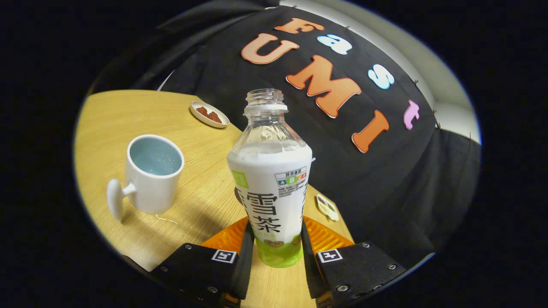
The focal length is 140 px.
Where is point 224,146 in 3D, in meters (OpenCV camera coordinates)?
(-0.200, -0.053, 0.496)

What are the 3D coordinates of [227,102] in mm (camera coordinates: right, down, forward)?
(-297, -387, 724)

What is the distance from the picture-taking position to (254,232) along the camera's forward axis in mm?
114

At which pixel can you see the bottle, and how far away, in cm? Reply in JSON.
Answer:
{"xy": [270, 188], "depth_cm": 8.0}

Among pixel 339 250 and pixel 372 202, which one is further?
pixel 372 202

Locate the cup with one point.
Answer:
(150, 176)

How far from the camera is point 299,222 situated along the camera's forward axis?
0.349ft

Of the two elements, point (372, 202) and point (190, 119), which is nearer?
point (190, 119)

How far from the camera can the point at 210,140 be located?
1.552 ft

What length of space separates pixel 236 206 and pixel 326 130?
0.62 m

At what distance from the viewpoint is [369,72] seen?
57.4 centimetres

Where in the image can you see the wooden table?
[111,115]

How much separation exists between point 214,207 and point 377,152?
890 mm

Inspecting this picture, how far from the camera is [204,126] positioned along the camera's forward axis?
1.722 feet

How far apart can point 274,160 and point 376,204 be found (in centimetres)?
110.5

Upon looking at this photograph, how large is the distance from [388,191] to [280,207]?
3.560ft

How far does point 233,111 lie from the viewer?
2.419 feet

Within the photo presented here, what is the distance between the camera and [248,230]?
0.11 metres

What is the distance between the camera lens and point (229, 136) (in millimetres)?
609
